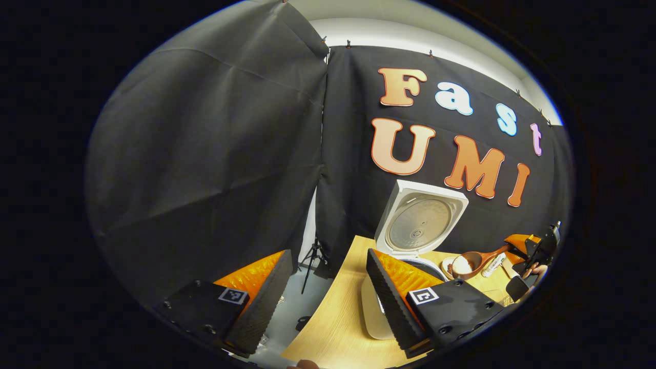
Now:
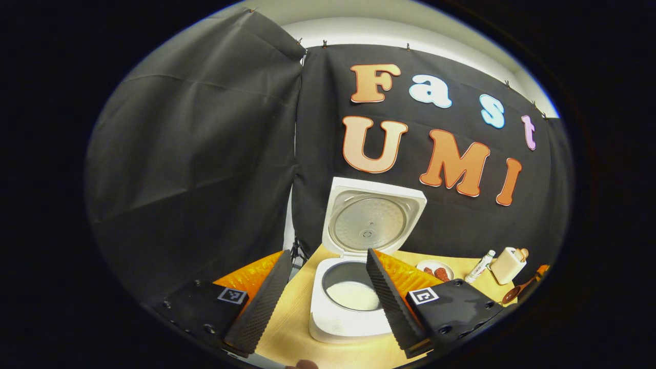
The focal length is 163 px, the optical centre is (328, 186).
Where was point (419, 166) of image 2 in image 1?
[444, 169]
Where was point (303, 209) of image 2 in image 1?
[326, 211]
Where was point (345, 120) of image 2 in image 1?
[374, 122]
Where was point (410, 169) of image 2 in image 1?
[435, 172]
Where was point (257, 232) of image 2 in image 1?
[282, 235]
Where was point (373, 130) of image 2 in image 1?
[402, 133]
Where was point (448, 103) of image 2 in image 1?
[469, 111]
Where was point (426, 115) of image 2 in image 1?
[450, 121]
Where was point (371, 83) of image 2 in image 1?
[400, 87]
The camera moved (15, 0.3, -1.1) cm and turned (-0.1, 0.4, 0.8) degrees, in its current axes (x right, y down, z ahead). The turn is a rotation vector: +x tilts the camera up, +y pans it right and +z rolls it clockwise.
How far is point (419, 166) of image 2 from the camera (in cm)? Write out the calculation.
In image 1: (444, 169)
Lens distortion: too large to triangulate
Estimated depth ≈ 70.6 cm
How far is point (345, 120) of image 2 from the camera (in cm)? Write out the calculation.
In image 1: (374, 122)
Lens distortion: too large to triangulate
Estimated depth ≈ 83.0 cm
